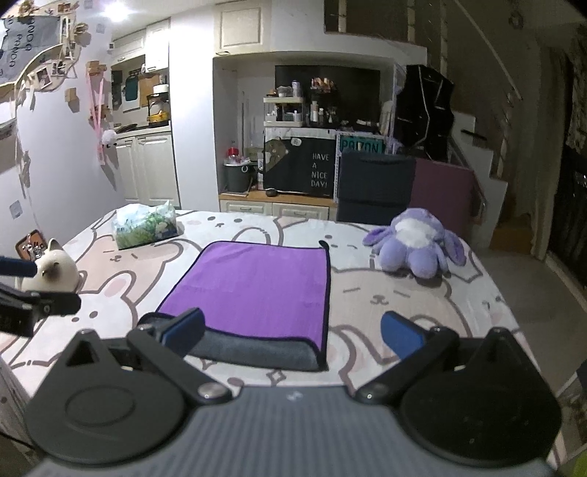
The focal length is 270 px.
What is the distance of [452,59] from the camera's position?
1473 millimetres

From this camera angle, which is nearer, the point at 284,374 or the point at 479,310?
the point at 284,374

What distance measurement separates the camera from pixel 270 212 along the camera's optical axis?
2.39 m

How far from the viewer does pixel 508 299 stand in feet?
4.99

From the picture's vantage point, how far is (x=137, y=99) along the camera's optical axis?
2.43 metres

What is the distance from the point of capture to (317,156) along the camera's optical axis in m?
2.17

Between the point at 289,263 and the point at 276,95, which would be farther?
the point at 276,95

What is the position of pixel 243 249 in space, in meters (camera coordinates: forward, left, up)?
(0.626, 0.117, -0.001)

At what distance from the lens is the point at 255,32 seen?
1593mm

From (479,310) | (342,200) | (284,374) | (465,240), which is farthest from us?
(465,240)

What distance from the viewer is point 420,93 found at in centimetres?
162.5

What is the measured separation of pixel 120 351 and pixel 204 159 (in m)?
2.43

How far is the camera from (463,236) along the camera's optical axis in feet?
6.56

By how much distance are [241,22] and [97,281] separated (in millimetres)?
2120

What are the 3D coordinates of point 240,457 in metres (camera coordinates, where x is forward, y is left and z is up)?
(0.037, 0.009, -0.036)

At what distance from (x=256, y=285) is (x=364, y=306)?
20.5 centimetres

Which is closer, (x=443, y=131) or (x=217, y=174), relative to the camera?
(x=443, y=131)

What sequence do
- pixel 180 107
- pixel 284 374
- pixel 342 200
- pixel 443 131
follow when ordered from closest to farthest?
pixel 284 374
pixel 342 200
pixel 443 131
pixel 180 107

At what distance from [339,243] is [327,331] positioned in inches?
11.41

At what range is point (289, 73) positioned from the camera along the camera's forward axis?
6.946 feet

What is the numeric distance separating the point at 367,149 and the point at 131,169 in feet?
7.56

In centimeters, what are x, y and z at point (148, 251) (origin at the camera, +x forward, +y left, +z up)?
(61.8, 36.7, -0.6)

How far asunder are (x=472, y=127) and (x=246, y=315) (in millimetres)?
2233
